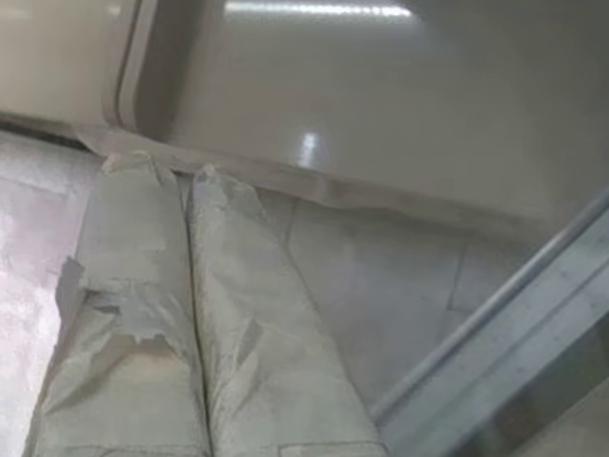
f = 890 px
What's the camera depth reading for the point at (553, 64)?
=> 42.0 cm.
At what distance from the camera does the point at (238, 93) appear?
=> 53.3 cm.
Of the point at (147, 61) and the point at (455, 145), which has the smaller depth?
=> The point at (455, 145).
